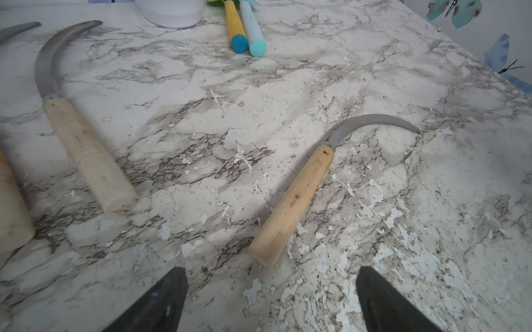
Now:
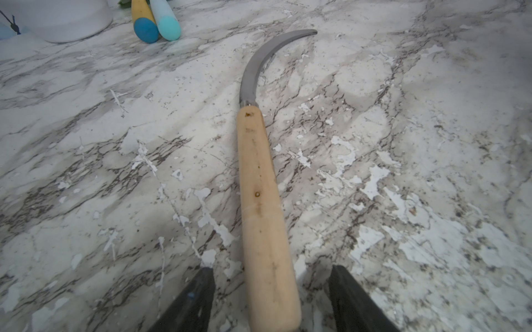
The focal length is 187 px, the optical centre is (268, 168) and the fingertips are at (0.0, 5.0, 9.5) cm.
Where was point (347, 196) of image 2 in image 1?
[375, 223]
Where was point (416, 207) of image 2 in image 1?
[415, 241]
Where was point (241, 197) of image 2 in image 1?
[310, 205]
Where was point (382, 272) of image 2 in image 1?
[389, 273]
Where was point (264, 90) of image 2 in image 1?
[326, 127]
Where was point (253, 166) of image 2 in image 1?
[318, 186]
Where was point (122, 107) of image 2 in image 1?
[221, 108]
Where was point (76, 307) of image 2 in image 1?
[209, 248]
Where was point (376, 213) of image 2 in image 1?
[391, 238]
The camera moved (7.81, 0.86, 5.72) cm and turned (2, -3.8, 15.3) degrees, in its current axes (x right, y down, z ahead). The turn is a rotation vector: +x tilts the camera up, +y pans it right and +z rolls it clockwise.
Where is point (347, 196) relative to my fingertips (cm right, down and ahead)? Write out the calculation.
Same point in image 1: (375, 223)
Lens distortion: small
Corrected for the turn = (375, 223) rotated by (-2, 3.8, -15.3) degrees = (405, 199)
Disparity in x = 405 − 347 = 58 px
Pixels from centre = 405 − 268 = 137 px
Depth = (focal length × move right − pixels from centre × move ahead) ÷ disparity = (187 × 7.81 − 137 × 5.72) ÷ 58 = (1460.47 − 783.64) ÷ 58 = 676.83 ÷ 58 = 11.7 cm
Right of the camera ≈ 4.9 cm
Down from the camera ≈ 1.6 cm
From the fingertips = (right, down, depth) − fingertips = (4.9, 1.6, 11.7) − (0.0, 5.0, 9.5) = (4.9, -3.4, 2.2) cm
Between the fingers? no
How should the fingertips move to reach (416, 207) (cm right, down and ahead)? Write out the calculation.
Same point in image 1: (415, 241)
Lens distortion: small
Corrected for the turn = (415, 241) rotated by (-2, 3.8, -15.3) degrees = (454, 207)
Disparity in x = 454 − 416 = 38 px
Pixels from centre = 454 − 268 = 186 px
Depth = (focal length × move right − pixels from centre × move ahead) ÷ disparity = (187 × 7.81 − 186 × 5.72) ÷ 38 = (1460.47 − 1063.92) ÷ 38 = 396.55 ÷ 38 = 10.4 cm
Right of the camera ≈ 8.2 cm
Down from the camera ≈ 2.0 cm
From the fingertips = (right, down, depth) − fingertips = (8.2, 2.0, 10.4) − (0.0, 5.0, 9.5) = (8.2, -3.0, 0.9) cm
Between the fingers? no
